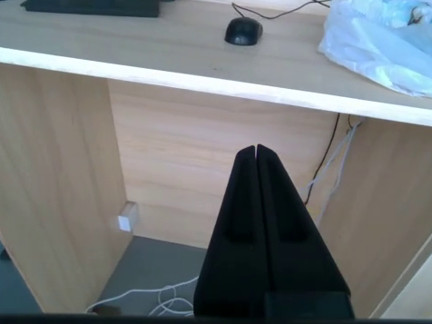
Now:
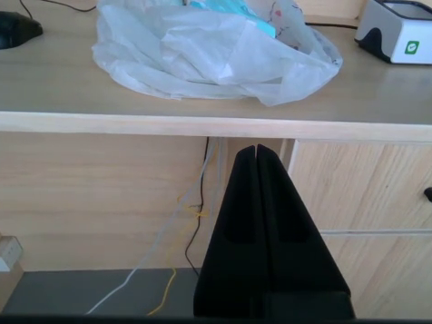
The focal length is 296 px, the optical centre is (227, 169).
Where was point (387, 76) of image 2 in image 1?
out of view
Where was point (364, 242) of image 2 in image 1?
out of view
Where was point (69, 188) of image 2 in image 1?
[195, 167]
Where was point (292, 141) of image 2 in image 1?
out of view
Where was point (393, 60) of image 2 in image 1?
out of view
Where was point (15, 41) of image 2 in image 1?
[253, 38]
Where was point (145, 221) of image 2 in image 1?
hidden
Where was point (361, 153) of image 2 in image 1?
out of view
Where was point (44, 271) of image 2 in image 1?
[151, 239]
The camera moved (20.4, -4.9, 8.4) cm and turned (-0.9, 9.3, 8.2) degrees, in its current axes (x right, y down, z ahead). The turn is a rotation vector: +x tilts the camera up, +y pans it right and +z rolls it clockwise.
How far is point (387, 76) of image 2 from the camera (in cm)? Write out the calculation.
In image 1: out of view, so can't triangulate
Depth ≈ 34.2 cm
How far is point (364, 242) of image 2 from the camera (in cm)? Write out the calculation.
In image 1: out of view, so can't triangulate
Depth ≈ 37.9 cm
